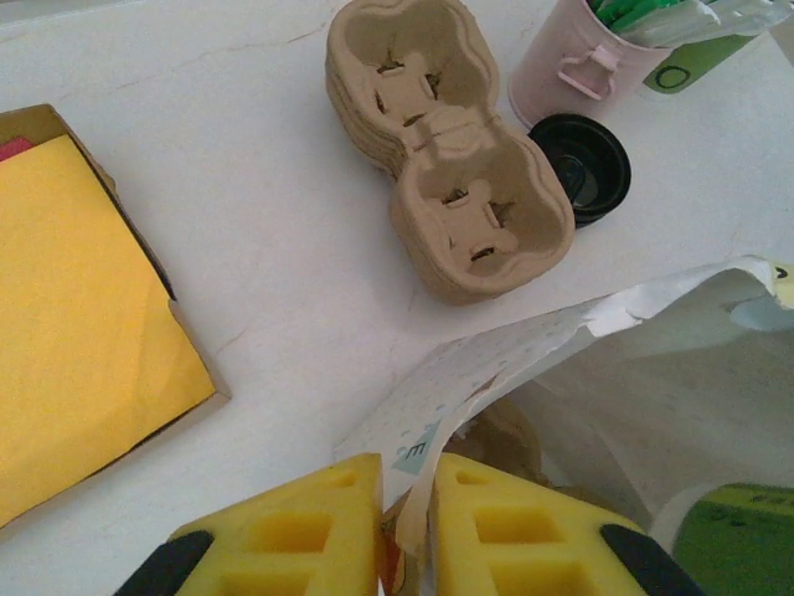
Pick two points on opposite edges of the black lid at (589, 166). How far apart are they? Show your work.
Actual span ≈ 8.6 cm
Endpoints: (562, 115), (611, 209)
Span in pixels = √((611 - 562)² + (209 - 115)²) = 106 px
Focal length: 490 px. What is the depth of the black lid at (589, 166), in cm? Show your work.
Distance from the camera = focal length × actual span / span in pixels = 490 × 8.6 / 106 = 39.8 cm
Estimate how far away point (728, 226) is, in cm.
45.1
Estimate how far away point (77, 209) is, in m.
0.315
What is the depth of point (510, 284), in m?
0.301
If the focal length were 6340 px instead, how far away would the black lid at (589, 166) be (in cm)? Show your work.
Distance from the camera = focal length × actual span / span in pixels = 6340 × 8.6 / 106 = 514.4 cm
